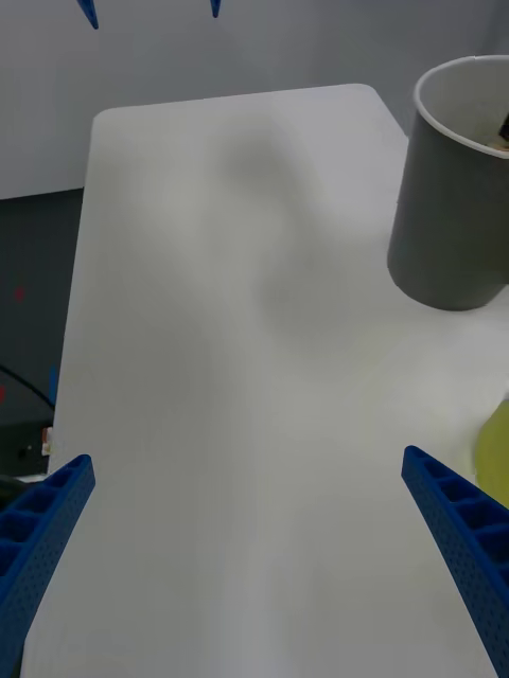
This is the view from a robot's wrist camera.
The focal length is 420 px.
Length of the straight line joining the surface at (296, 68) and the surface at (320, 295)? Reply in plain English.
Answer:
From the surface at (296, 68) to the surface at (320, 295) it is 145.5cm.
How much further from the camera does the surface at (296, 68) appear to be than the surface at (253, 570)? Reply in plain English.
Answer:
The surface at (296, 68) is more remote from the camera than the surface at (253, 570) by 123.3cm.
Does the surface at (109, 506) sit beyond the 70cm mark from the camera?
Answer:
no
Estimate the distance between the camera and the surface at (390, 340). Reply in plain English.
Answer:
The surface at (390, 340) sits 52.1cm from the camera.
Give me the direct distance from the surface at (253, 570) to the surface at (70, 35). Reply in plain English.
Answer:
The straight-line distance between the surface at (253, 570) and the surface at (70, 35) is 173.5cm.
Depth estimate for the surface at (229, 82), please. Reply in plain English.
Answer:
The surface at (229, 82) has a depth from the camera of 161.3cm.
